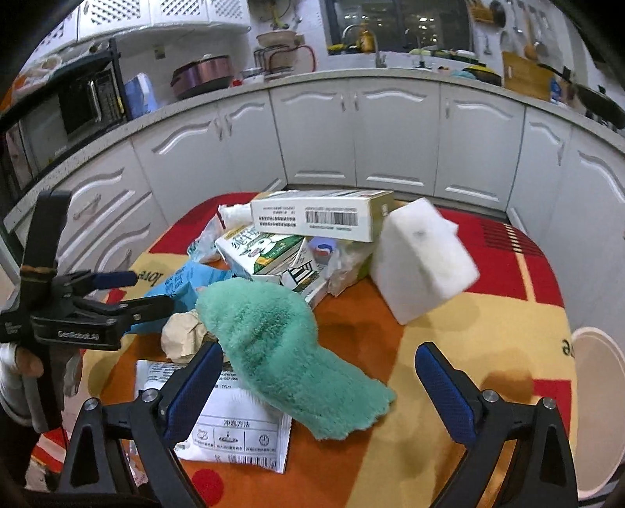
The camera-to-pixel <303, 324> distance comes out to 13.1 centimeters.
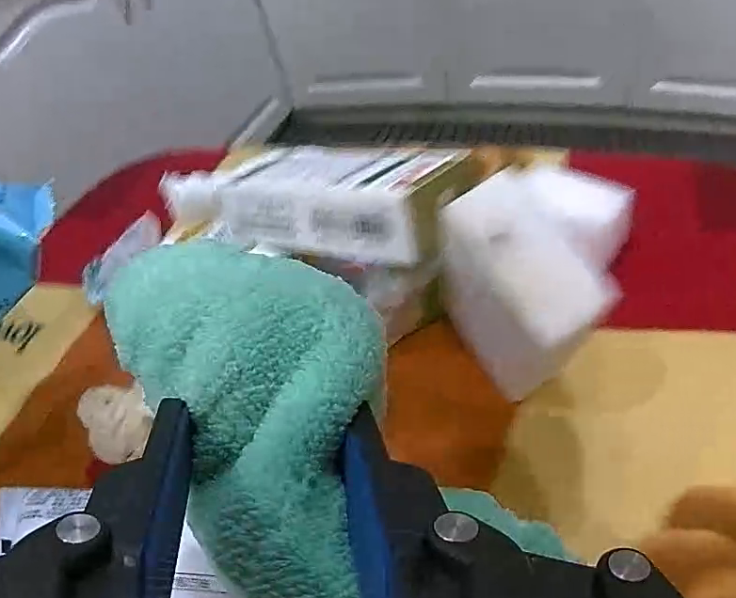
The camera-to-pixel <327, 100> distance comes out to 151.8 centimeters.
